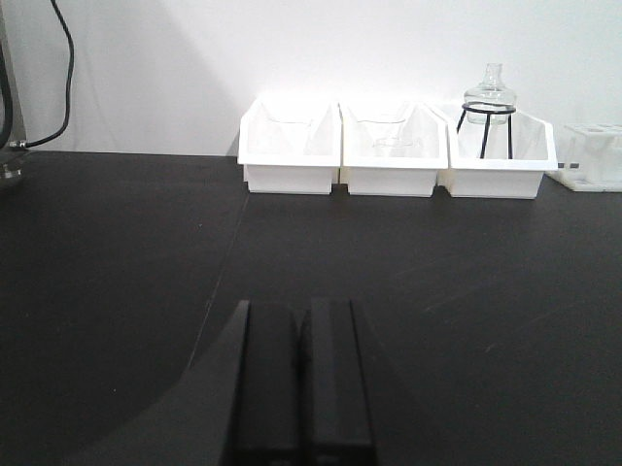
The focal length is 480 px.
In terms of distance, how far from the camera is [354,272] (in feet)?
1.688

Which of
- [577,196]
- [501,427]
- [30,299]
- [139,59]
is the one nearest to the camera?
[501,427]

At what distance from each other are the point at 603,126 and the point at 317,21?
0.504 m

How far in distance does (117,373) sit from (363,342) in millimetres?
321

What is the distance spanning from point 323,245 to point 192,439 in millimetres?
509

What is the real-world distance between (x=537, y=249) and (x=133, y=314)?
45.5 centimetres

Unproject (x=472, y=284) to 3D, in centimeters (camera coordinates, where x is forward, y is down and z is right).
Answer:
(49.7, 7.6, 17.8)

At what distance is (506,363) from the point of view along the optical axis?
0.385 metres

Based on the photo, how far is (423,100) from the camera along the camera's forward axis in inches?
34.48

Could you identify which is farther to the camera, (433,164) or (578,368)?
(433,164)

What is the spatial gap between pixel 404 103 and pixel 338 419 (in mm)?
848

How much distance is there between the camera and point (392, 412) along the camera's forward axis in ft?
0.254

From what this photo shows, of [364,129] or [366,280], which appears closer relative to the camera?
[366,280]

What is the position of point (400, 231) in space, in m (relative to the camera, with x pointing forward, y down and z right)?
(0.615, 0.026, 0.130)

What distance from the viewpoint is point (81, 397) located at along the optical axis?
1.117 feet

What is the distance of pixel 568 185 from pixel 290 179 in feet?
1.476

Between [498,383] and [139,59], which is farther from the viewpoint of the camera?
[139,59]

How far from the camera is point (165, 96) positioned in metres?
0.873

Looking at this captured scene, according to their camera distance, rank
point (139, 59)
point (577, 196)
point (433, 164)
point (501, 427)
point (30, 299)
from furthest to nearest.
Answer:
1. point (139, 59)
2. point (577, 196)
3. point (433, 164)
4. point (30, 299)
5. point (501, 427)

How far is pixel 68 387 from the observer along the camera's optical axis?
1.146 feet

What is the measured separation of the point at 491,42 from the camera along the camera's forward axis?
2.747 ft

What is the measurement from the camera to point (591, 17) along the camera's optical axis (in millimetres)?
820

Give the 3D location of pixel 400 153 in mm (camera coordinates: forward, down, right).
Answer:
(842, -101, 178)
